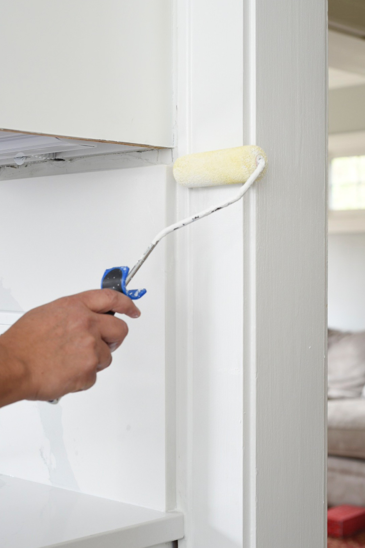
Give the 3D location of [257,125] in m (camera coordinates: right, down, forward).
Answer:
(0.09, -0.19, 0.77)

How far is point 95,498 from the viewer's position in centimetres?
89

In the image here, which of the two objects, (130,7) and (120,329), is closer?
(120,329)

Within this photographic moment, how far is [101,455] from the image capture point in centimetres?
89

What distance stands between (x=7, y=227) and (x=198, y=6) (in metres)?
0.47

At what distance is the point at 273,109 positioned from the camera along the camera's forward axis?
0.80 meters

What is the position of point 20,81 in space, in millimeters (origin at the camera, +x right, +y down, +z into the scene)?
(-177, -210, 669)

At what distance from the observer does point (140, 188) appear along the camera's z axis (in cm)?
85

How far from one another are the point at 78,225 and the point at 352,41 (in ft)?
8.95

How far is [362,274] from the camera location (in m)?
4.77

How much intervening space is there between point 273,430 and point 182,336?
0.17 m

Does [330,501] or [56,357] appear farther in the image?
[330,501]

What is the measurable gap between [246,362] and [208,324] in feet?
0.23

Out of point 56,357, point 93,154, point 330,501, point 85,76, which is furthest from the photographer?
point 330,501

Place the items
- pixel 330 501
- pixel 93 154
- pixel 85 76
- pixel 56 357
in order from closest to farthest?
pixel 56 357, pixel 85 76, pixel 93 154, pixel 330 501

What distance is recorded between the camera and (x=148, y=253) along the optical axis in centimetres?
72

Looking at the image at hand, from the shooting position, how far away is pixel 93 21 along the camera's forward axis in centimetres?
75

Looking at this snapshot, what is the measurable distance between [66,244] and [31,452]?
345 millimetres

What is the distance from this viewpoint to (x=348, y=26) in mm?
2758

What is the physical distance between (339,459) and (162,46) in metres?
2.88

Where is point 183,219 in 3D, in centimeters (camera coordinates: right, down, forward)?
(0, -7, 83)

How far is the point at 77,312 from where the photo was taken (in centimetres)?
62

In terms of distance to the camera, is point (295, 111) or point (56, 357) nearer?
point (56, 357)
